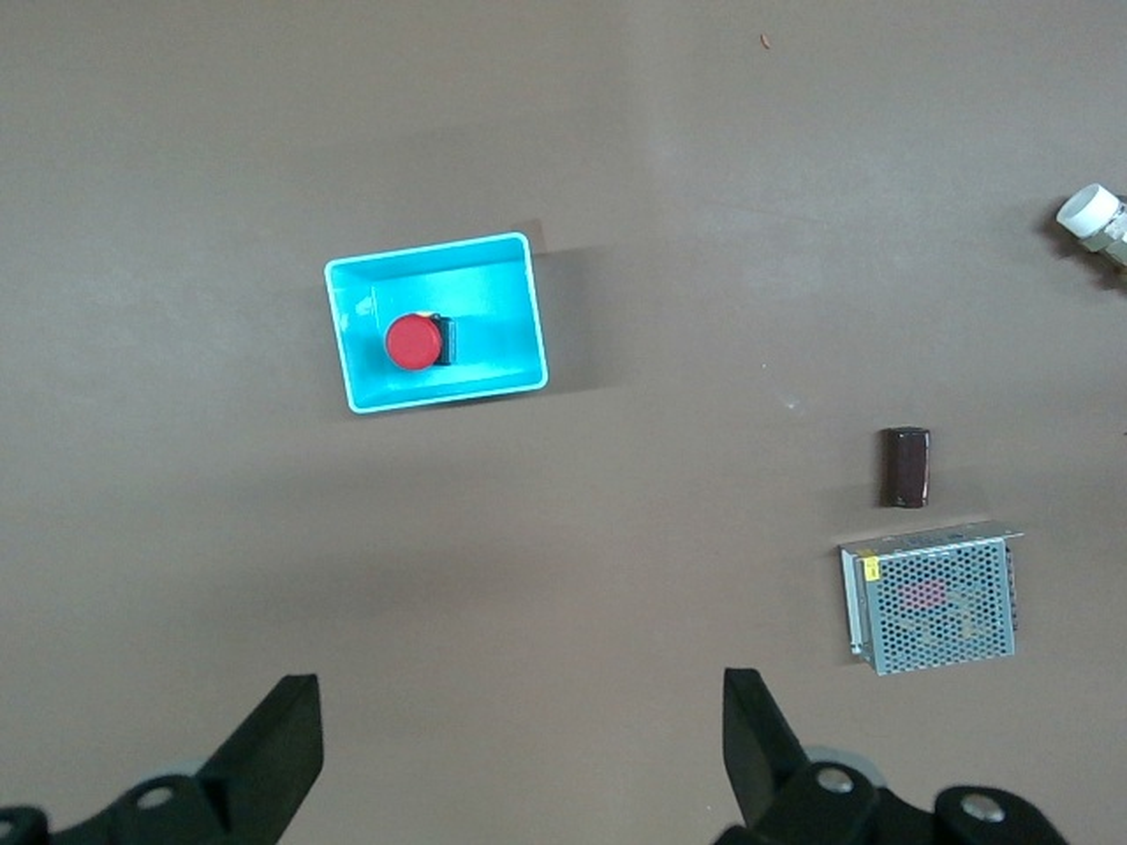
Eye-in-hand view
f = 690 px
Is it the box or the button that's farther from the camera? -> It would be the box.
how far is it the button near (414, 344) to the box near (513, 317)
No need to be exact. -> I get 4 inches.
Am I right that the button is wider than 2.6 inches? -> No.
